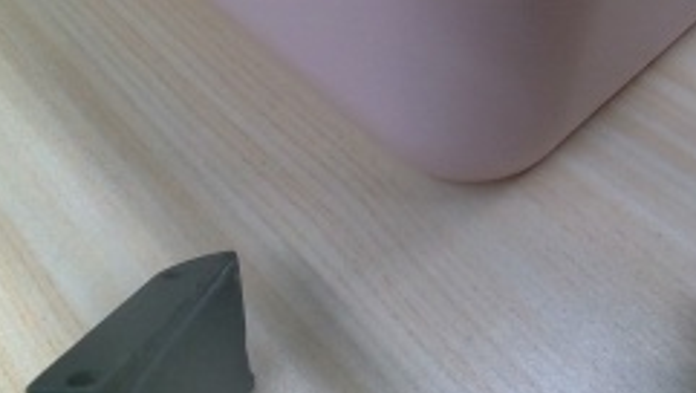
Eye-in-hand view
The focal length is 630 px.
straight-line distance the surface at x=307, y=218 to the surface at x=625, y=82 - 3 inches
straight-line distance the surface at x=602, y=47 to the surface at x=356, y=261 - 3 inches
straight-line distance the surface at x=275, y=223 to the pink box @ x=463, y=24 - 3 inches
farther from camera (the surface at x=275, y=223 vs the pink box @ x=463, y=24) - the surface at x=275, y=223
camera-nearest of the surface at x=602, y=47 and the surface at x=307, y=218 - the surface at x=602, y=47
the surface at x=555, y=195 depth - 6 inches
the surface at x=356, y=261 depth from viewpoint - 6 inches
